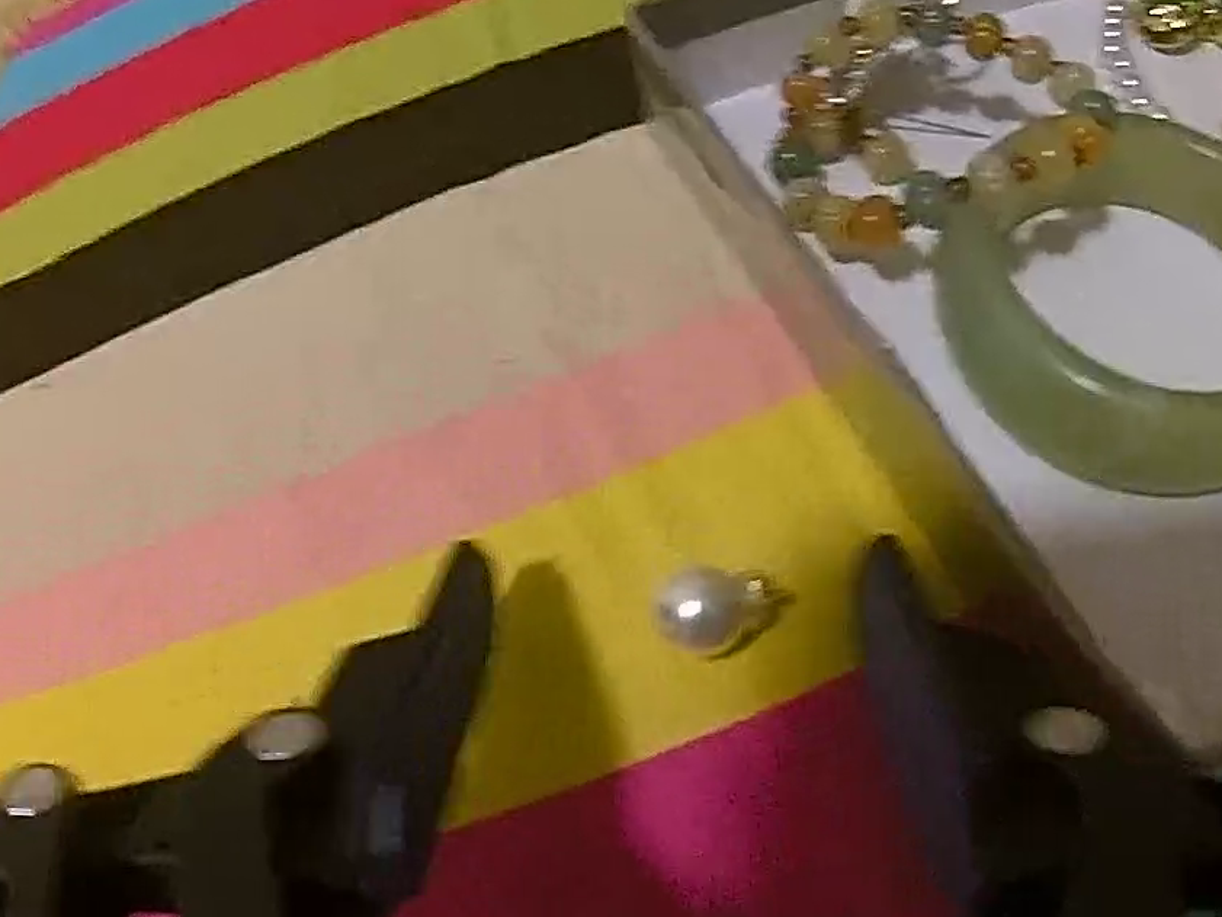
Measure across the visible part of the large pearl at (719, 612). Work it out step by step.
True span ≈ 1.6 cm
Edge pixels: (658, 602), (765, 620)
Apparent span = √((765 − 658)² + (620 − 602)²) = 109 px
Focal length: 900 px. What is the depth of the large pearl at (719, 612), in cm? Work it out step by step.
Depth = focal length × true span / apparent span = 900 × 1.6 / 109 = 13.2 cm
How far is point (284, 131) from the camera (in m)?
0.23
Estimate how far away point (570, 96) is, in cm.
21.8
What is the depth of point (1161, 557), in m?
0.12
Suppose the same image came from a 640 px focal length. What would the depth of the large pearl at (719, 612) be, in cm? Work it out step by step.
Depth = focal length × true span / apparent span = 640 × 1.6 / 109 = 9.4 cm
